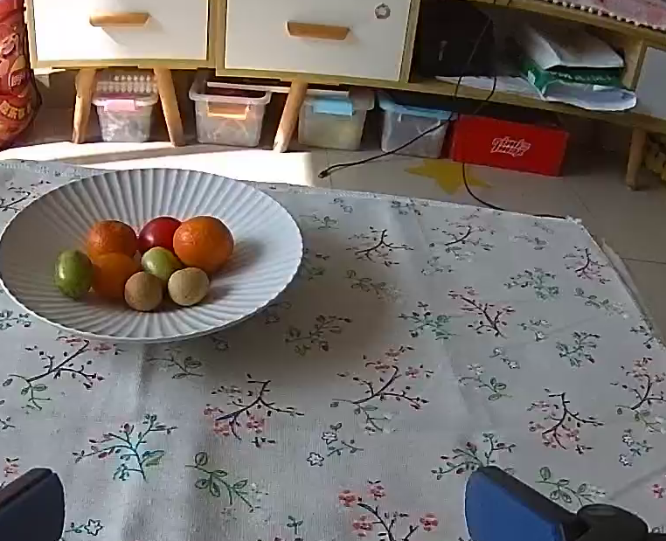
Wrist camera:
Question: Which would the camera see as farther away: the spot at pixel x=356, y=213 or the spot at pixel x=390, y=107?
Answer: spot at pixel x=390, y=107

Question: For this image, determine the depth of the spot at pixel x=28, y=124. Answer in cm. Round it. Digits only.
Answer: 138

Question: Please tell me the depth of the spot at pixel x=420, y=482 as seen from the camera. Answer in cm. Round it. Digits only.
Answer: 35

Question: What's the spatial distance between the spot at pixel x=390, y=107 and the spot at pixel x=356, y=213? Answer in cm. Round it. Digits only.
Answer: 89

